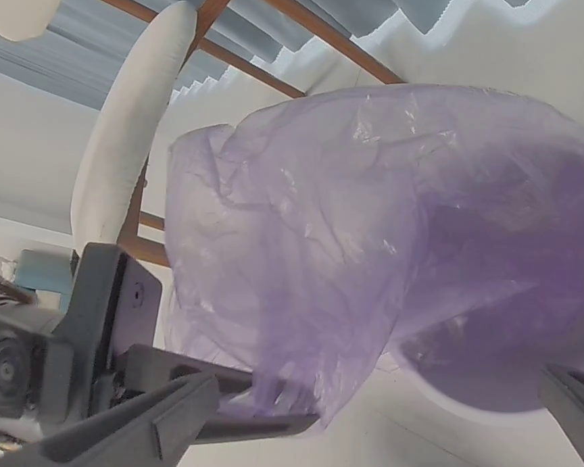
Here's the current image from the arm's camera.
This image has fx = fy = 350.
Which is further into the scene, point (x=130, y=167) or point (x=310, y=13)?
=> Point (x=310, y=13)
Point (x=149, y=203) nearer to the lens than point (x=285, y=412)? Return a boolean.
=> False
Tell me: point (x=108, y=285) or point (x=293, y=13), which is nearer the camera?
=> Point (x=108, y=285)
Depth estimate for point (x=175, y=119), please. Use inches.
=> 70.6 inches
How much distance lies between point (x=293, y=13) and point (x=108, y=285), point to point, in inches?
=> 18.7 inches
